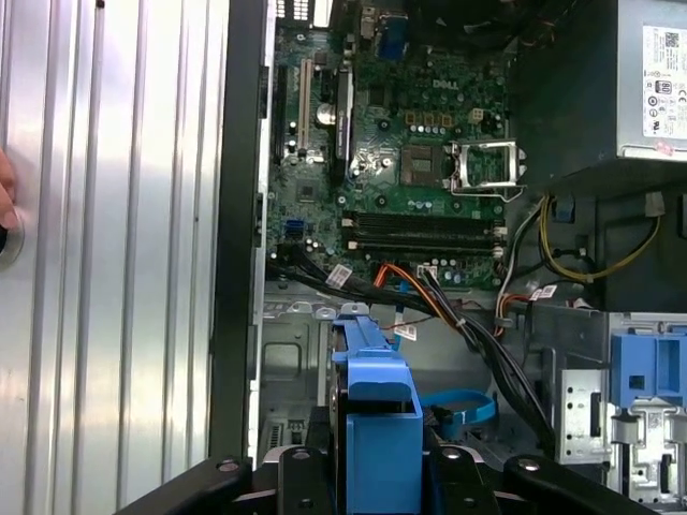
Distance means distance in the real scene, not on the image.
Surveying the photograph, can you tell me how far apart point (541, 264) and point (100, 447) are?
0.46 m

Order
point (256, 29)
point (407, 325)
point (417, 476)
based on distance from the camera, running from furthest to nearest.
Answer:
1. point (407, 325)
2. point (256, 29)
3. point (417, 476)

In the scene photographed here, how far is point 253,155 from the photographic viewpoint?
0.24 meters

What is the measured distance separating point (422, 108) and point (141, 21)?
0.946 ft

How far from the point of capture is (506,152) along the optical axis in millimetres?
413

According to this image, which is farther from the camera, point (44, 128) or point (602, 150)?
point (44, 128)

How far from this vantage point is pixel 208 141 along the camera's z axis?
41.5 cm

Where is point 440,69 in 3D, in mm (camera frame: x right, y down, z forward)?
(99, -193, 423)

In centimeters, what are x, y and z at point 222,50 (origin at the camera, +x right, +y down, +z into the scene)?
(-11.8, -21.1, 42.1)

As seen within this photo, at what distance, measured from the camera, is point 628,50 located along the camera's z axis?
29.0 cm

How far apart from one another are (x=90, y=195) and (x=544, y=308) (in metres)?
0.42

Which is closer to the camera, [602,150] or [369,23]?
[602,150]

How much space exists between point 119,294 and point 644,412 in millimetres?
432

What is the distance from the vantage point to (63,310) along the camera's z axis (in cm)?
39.3

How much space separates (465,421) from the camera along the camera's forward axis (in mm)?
233

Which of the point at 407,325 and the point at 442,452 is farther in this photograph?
the point at 407,325

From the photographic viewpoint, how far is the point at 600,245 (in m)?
0.44

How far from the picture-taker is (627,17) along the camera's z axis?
291 millimetres

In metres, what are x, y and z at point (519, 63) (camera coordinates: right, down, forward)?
(0.178, -0.198, 0.421)

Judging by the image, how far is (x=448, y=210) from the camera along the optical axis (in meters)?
0.42

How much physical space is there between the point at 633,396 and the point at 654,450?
0.04 m

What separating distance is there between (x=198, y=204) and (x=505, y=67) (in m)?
0.34

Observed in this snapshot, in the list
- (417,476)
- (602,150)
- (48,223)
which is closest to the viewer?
(417,476)
